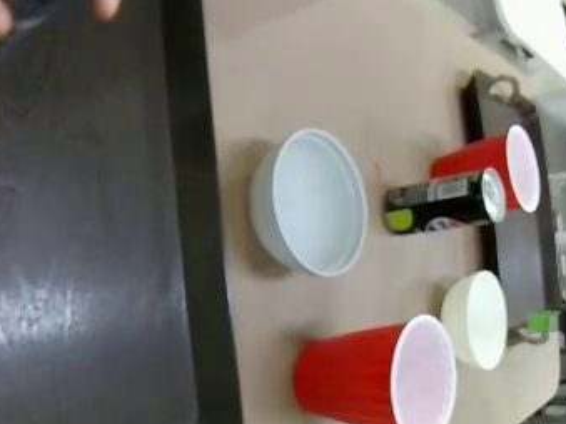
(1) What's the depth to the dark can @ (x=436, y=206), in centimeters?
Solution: 54.8
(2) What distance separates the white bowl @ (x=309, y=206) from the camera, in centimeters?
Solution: 49.5
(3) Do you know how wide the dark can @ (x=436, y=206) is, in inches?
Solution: 1.9
